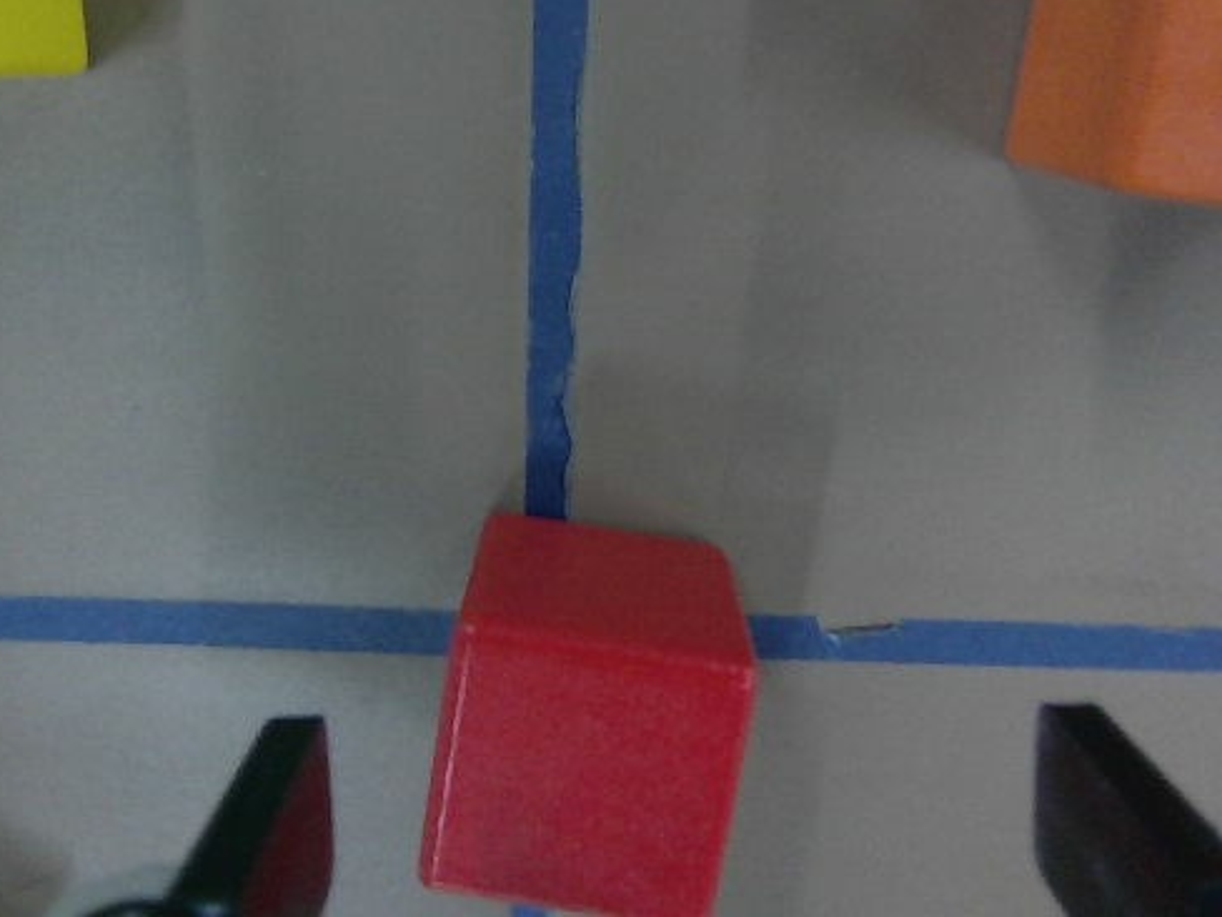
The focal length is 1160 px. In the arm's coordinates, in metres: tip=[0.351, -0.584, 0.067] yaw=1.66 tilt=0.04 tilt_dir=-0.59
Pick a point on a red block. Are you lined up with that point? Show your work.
Red block: at (602, 660)
Where the gripper would land: (667, 656)
Offset right in the picture ≈ -0.010 m
Offset up in the picture ≈ 0.001 m
Picture right, in the arm's axes = (cos(yaw), sin(yaw)) = (cos(1.66), sin(1.66)) = (-0.089, 0.996)
Picture up, in the arm's axes = (-sin(yaw), cos(yaw)) = (-0.996, -0.089)
Move = offset right × picture right + offset up × picture up = -0.010 × (-0.089, 0.996) + 0.001 × (-0.996, -0.089) = (0.000, -0.010) m
Target = tip + move = (0.351, -0.584) + (0.000, -0.010) = (0.351, -0.594) m
Distance to move = √(0.000² + (-0.010)²) = 0.010 m
Lined up (within 0.02 m)? 0.010 < 0.02, so yes
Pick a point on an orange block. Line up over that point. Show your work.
Orange block: at (1203, 58)
Where the gripper would land: (667, 656)
Offset right in the picture ≈ 0.076 m
Offset up in the picture ≈ 0.091 m
Picture right, in the arm's axes = (cos(yaw), sin(yaw)) = (cos(1.66), sin(1.66)) = (-0.089, 0.996)
Picture up, in the arm's axes = (-sin(yaw), cos(yaw)) = (-0.996, -0.089)
Move = offset right × picture right + offset up × picture up = 0.076 × (-0.089, 0.996) + 0.091 × (-0.996, -0.089) = (-0.097, 0.068) m
Target = tip + move = (0.351, -0.584) + (-0.097, 0.068) = (0.254, -0.516) m
Distance to move = √((-0.097)² + 0.068²) = 0.118 m
Lined up already (within 0.02 m)? 0.118 ≥ 0.02, so no
